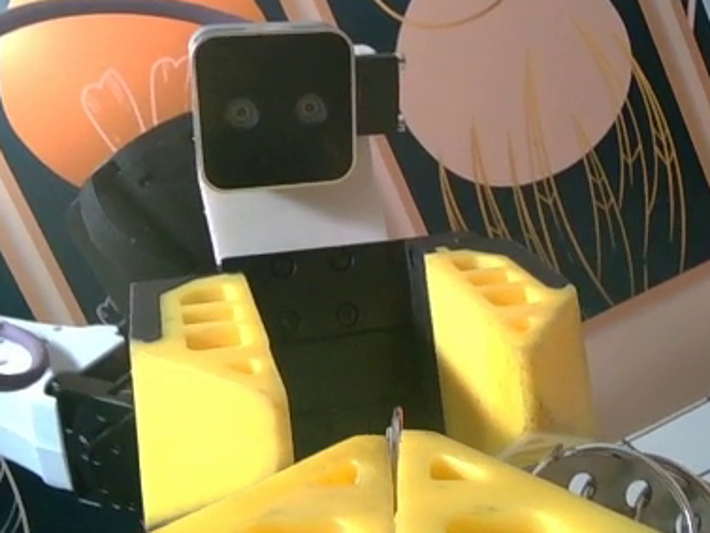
- The surface at (196, 311) or the surface at (228, 96), which one's closer?
- Closer: the surface at (196, 311)
- The surface at (311, 51) or the surface at (153, 83), which one's closer?
- Closer: the surface at (311, 51)
- The surface at (573, 277) or the surface at (274, 260), which one's closer?
- Closer: the surface at (274, 260)
- In this picture, how far from the camera is the surface at (620, 145)?
- Estimated at 783 millimeters.
- Kindly provide the distance between the surface at (274, 260) and the surface at (573, 277).
- roughly 657 millimeters
